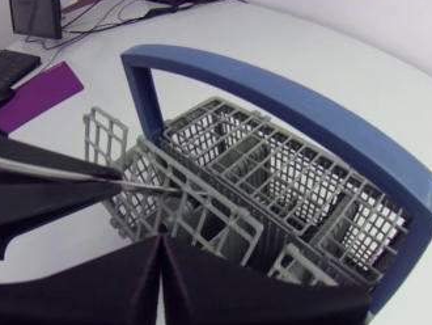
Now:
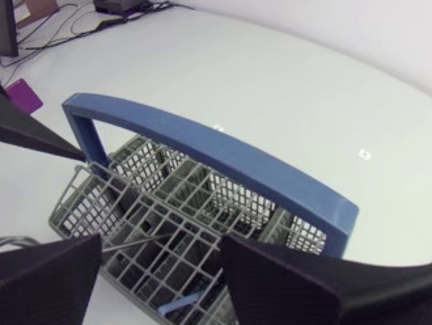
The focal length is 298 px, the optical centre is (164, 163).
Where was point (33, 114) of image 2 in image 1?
[71, 98]
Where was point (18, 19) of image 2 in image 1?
[65, 4]
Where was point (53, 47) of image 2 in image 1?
[98, 32]
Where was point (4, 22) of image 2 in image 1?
[48, 4]
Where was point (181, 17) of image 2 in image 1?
[233, 9]
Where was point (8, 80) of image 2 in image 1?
[49, 62]
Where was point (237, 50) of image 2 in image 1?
[292, 47]
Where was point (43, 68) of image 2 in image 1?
[87, 52]
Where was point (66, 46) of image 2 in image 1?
[112, 32]
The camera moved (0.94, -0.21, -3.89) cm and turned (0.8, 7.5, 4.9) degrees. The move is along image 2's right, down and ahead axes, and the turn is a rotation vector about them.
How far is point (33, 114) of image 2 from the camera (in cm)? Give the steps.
Same point in image 1: (71, 98)
Lens distortion: too large to triangulate
Depth: about 63.3 cm
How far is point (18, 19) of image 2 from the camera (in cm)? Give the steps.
Same point in image 1: (65, 4)
Lens distortion: too large to triangulate
Depth: about 182.7 cm
